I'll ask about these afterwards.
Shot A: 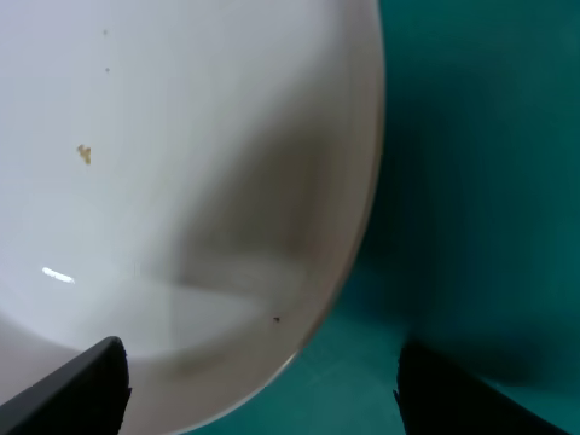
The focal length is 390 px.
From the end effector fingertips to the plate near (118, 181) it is 2.6 in.
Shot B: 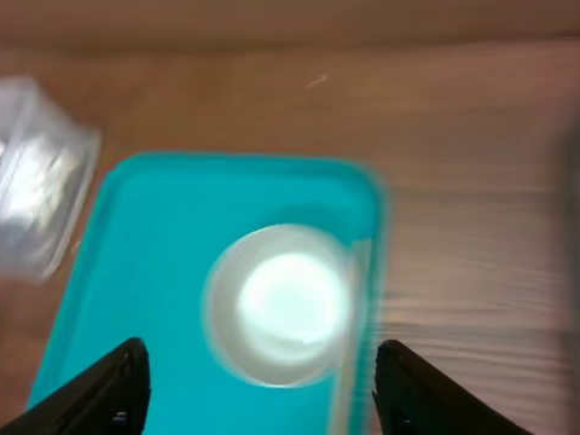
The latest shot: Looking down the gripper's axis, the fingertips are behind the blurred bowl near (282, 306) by 7.4 in.
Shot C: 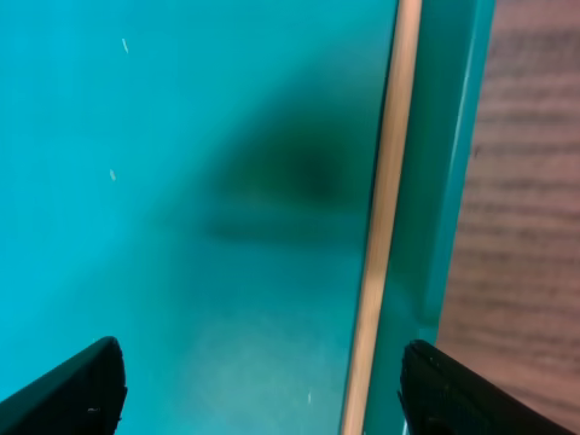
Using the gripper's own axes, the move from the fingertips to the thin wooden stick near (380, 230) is 1.4 in to the right, 0.7 in up and 1.3 in forward.
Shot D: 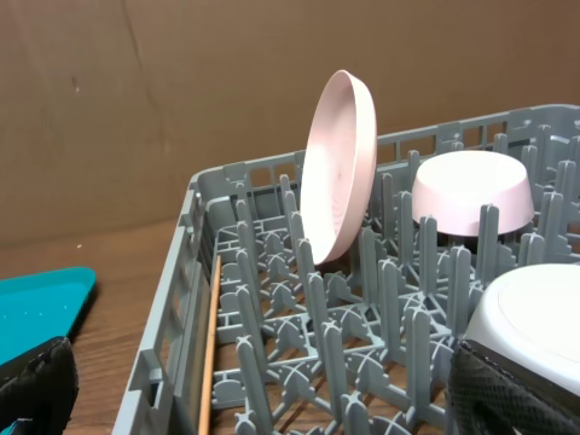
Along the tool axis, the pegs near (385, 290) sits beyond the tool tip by 6.6 in.
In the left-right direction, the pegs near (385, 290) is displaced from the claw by 3.6 in to the right.
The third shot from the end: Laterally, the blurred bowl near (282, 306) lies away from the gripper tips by 0.6 in to the right.
